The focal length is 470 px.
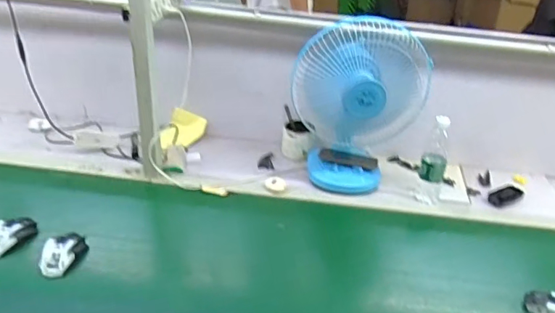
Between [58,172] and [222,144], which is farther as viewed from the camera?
[222,144]

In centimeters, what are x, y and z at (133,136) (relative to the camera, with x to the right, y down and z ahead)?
(-41.4, -5.7, 139.6)

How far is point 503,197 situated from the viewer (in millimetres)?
1205

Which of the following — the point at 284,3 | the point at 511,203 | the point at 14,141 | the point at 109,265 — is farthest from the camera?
the point at 284,3

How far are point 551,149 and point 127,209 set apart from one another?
1.269 m

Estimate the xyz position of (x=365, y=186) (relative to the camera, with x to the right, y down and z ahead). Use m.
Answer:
(0.231, 0.078, 1.235)

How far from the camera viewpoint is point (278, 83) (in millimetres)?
1381

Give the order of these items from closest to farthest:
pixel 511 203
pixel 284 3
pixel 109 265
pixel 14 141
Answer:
pixel 109 265
pixel 511 203
pixel 14 141
pixel 284 3

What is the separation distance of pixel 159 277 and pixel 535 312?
0.787m

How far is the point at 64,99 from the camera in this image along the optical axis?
1.493 meters

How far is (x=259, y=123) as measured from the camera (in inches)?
56.57

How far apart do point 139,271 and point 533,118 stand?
1187 millimetres

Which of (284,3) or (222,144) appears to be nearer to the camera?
(222,144)

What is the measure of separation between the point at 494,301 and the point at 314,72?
0.628 m

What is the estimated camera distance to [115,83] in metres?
1.532

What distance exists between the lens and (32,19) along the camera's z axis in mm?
1311

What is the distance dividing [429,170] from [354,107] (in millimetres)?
280

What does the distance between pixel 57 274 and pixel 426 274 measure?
743 mm

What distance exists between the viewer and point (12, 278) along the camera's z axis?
0.958 meters

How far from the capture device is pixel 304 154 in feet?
4.471

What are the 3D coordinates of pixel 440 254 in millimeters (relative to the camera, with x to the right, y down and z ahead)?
(358, 215, 1022)

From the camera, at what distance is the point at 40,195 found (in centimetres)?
133.0

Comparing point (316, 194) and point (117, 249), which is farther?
point (316, 194)
